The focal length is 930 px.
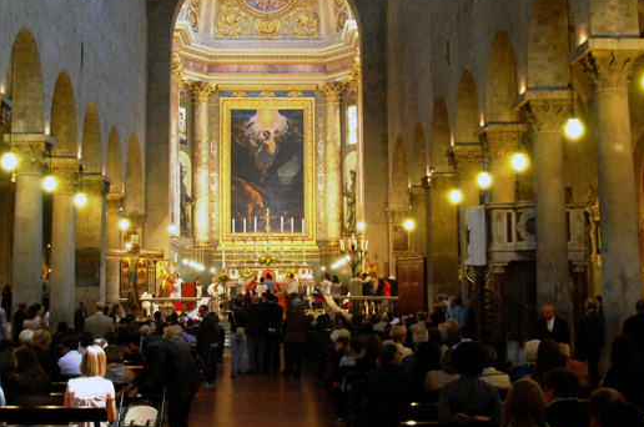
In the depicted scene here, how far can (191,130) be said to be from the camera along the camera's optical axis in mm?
42510

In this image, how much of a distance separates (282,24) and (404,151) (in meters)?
16.2

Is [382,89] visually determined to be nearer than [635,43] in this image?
No

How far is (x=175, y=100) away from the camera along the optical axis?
36559 millimetres

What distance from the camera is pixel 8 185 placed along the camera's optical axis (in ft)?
98.4

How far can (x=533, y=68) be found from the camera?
1473cm

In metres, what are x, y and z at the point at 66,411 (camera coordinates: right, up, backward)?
(-1.96, -1.52, -7.14)

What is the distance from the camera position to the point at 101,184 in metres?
23.8

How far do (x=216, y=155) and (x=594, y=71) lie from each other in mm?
31954

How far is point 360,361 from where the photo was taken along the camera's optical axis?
1064 centimetres

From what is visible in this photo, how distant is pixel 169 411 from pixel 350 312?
1428 cm

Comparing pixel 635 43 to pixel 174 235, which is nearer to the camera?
pixel 635 43

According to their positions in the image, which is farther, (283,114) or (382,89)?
(283,114)

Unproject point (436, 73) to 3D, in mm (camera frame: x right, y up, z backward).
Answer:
(2791, 3436, -22580)

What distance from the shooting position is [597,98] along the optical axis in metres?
12.3

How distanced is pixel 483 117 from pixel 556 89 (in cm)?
314

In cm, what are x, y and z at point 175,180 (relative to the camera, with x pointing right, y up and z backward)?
(-603, 137, -3805)

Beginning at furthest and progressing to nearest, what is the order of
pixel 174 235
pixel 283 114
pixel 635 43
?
pixel 283 114
pixel 174 235
pixel 635 43

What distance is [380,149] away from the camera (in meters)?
31.6

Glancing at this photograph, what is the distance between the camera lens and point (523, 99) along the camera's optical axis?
48.6 ft

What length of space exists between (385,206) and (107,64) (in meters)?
11.4

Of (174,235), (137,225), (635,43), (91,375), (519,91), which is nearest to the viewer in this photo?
(91,375)

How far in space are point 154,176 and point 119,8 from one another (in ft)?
23.0
